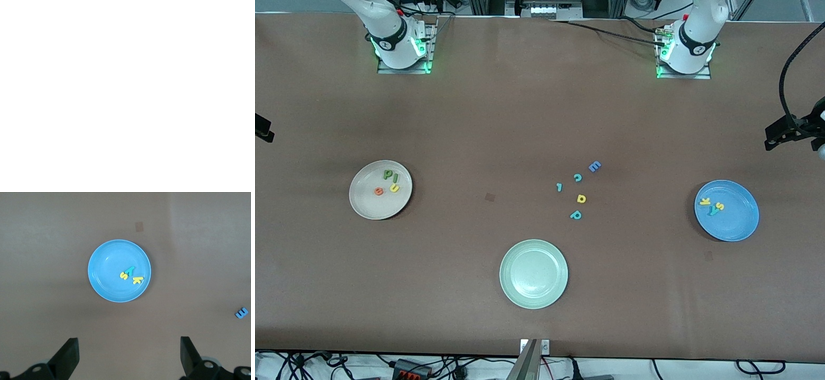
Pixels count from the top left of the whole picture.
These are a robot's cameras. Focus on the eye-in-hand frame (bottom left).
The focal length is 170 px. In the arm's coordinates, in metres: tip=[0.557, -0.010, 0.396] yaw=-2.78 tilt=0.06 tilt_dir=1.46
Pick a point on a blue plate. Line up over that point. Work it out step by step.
Blue plate: at (106, 266)
Where the gripper would land: (141, 277)
Error right in the image ≈ -0.111 m
Error up in the image ≈ 0.034 m
Image right, in the arm's axes = (cos(yaw), sin(yaw)) = (cos(-2.78), sin(-2.78)) = (-0.935, -0.354)
Image up, in the arm's axes = (-sin(yaw), cos(yaw)) = (0.354, -0.935)
Move = error right · image right + error up · image up = -0.111 · (-0.935, -0.354) + 0.034 · (0.354, -0.935) = (0.116, 0.008) m
Goal = tip + move = (0.557, -0.010) + (0.116, 0.008) = (0.673, -0.002) m
Length of the move = √(0.116² + 0.008²) = 0.116 m
Lined up to begin with (within 0.02 m)? 0.116 ≥ 0.02, so no
